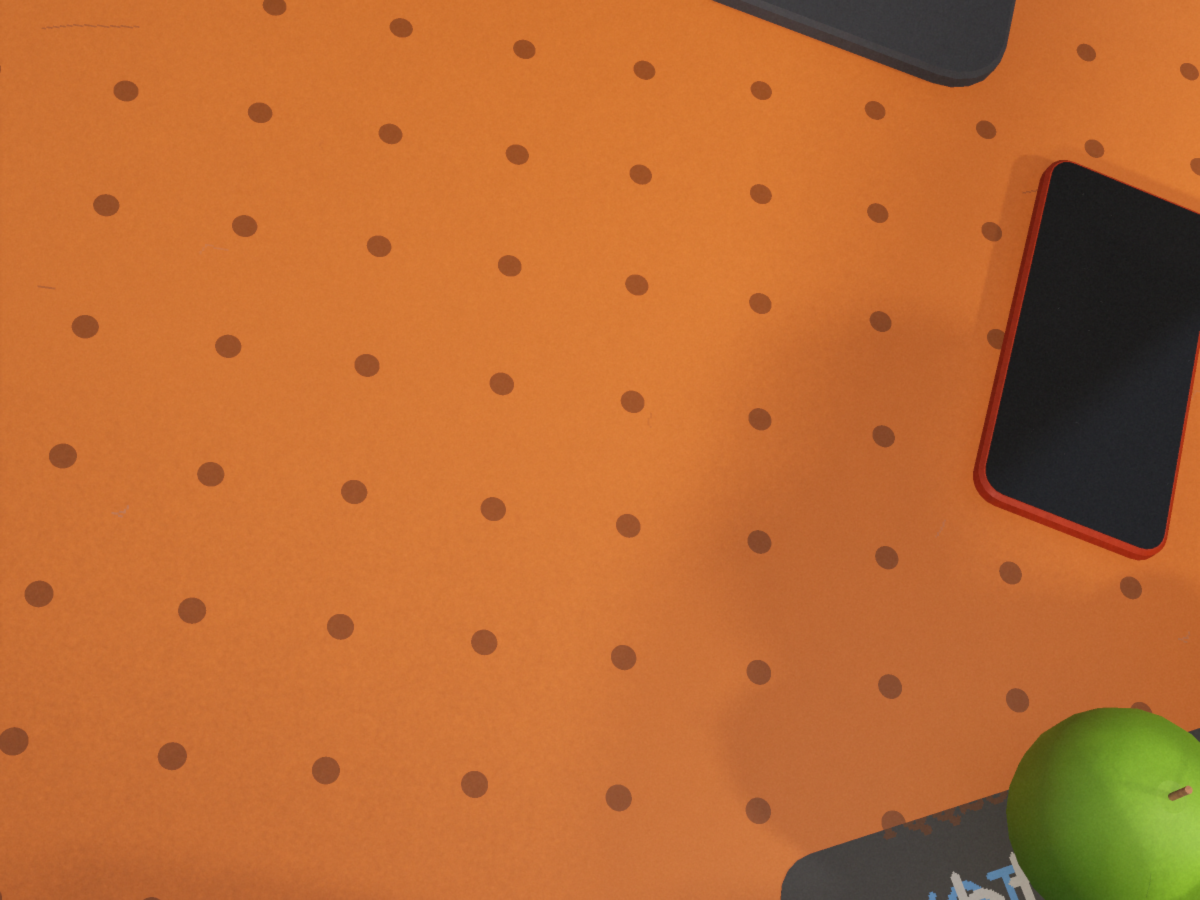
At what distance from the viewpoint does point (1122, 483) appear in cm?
67.4

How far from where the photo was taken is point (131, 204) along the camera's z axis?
0.63 meters

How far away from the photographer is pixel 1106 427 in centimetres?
68.2

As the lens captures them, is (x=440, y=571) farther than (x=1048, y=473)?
No

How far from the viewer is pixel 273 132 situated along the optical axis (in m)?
0.66

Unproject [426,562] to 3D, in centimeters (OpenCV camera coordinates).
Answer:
(-5.8, 3.8, 60.7)

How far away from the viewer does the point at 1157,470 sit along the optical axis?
679 mm

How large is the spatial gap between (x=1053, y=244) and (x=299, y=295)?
0.959 ft

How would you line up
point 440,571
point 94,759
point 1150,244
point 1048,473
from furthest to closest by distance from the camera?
point 1150,244, point 1048,473, point 440,571, point 94,759

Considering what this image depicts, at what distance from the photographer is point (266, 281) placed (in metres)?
0.63

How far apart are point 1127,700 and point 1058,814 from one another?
9.4 centimetres

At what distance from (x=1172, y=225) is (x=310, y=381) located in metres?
0.35

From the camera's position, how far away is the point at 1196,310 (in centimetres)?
71.3

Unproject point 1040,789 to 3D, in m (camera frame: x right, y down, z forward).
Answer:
(0.140, 0.108, 0.577)

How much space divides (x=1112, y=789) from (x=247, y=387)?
31.0 centimetres

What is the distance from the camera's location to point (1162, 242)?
0.72 m

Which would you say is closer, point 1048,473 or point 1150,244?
point 1048,473

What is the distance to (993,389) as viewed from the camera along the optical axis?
682 mm

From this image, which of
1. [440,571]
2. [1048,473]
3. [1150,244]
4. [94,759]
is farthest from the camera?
[1150,244]

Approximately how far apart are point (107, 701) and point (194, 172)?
193mm

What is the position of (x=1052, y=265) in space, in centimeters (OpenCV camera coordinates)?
(17.5, -7.1, 70.5)

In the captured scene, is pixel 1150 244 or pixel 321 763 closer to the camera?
pixel 321 763

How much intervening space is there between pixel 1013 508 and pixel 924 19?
8.25 inches
